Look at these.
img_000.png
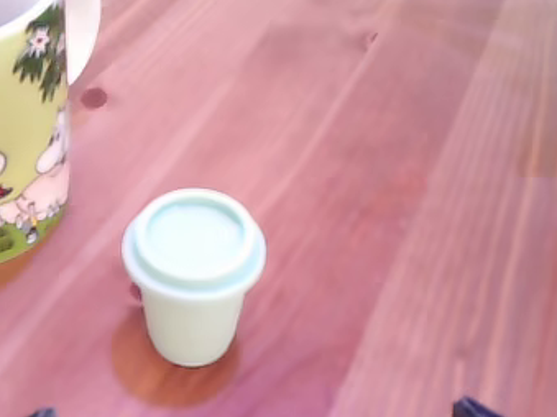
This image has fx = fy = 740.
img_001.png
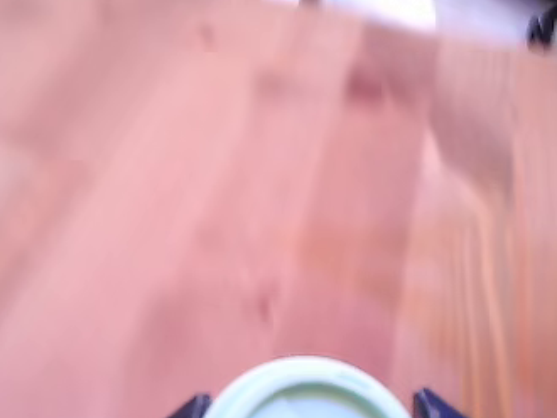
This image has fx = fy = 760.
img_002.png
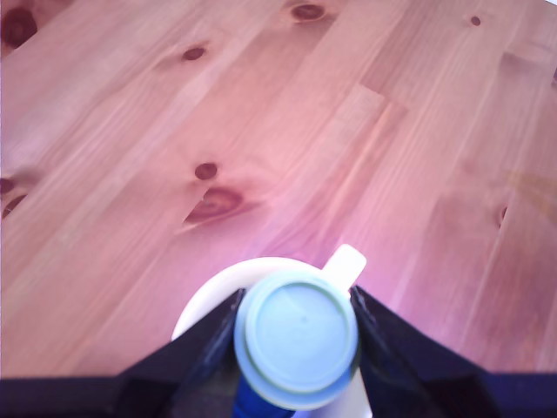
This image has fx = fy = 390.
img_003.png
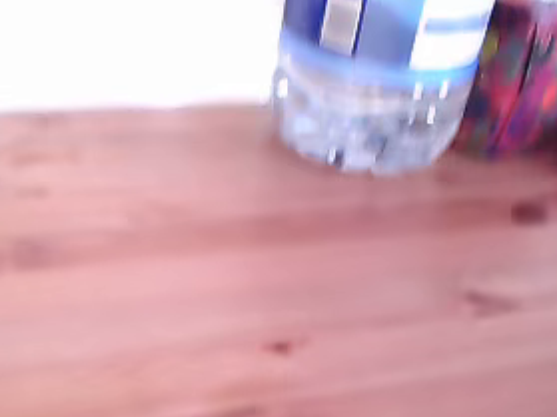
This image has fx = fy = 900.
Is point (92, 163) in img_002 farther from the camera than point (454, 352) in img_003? No
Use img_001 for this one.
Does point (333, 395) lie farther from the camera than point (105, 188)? No
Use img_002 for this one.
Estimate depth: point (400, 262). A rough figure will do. ~257mm
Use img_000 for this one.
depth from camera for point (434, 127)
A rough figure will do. ~304mm
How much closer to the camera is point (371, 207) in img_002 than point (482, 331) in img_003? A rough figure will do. 269mm
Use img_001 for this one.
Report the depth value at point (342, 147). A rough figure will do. ~370mm
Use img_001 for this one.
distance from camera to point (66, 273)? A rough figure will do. ~287mm
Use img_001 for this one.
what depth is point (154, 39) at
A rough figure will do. ~424mm
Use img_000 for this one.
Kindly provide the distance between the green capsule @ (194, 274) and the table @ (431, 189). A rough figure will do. ~126mm
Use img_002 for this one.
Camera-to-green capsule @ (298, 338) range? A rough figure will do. ~104mm
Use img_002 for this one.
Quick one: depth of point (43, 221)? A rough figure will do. ~247mm
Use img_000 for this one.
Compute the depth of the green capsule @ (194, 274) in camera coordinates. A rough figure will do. ~177mm
